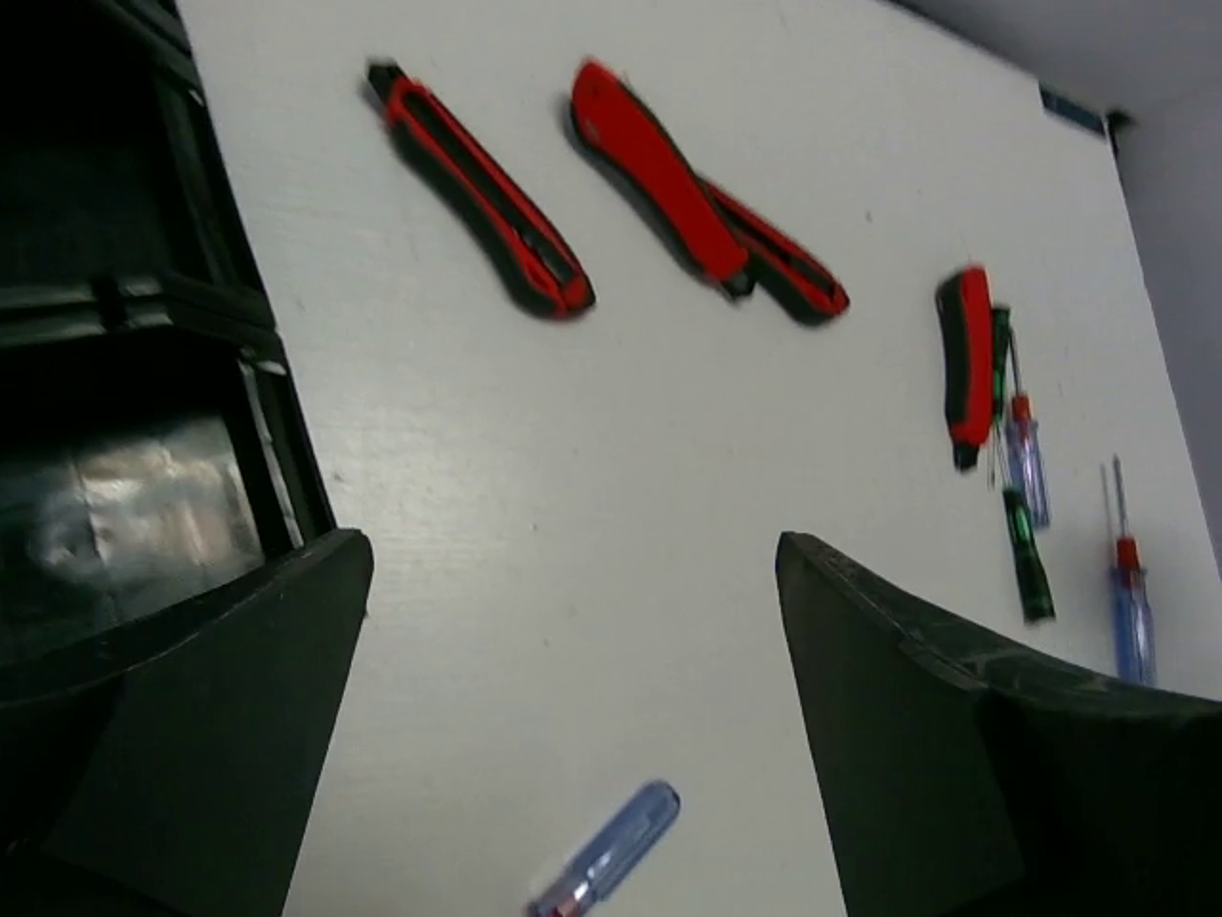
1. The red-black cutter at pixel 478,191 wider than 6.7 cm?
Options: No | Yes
No
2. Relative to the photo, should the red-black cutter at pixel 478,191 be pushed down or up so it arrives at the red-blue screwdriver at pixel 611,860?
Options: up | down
down
